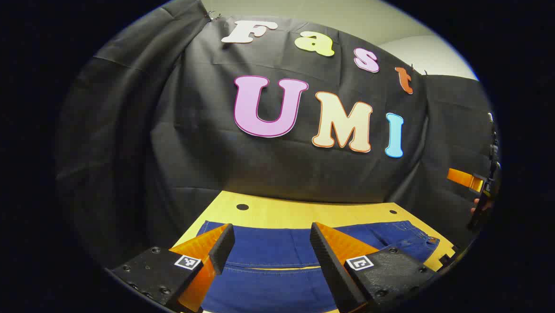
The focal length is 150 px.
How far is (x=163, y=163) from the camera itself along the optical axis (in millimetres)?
620

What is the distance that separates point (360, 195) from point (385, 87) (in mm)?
739

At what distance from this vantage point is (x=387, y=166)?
71.4 centimetres

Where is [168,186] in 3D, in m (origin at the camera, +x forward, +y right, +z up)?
(0.633, -0.577, -0.176)

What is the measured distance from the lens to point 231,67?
1.873 ft

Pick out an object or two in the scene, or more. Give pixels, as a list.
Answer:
- yellow wooden table [303, 211]

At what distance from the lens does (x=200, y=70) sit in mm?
549

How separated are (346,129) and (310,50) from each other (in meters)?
0.498

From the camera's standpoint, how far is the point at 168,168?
2.057ft

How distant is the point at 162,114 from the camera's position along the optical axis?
1.901 ft

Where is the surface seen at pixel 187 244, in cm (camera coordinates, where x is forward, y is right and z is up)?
(7.4, -6.2, -6.9)

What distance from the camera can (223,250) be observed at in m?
0.089

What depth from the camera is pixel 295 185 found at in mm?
707

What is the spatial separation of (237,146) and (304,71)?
1.673ft

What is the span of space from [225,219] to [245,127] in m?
0.430
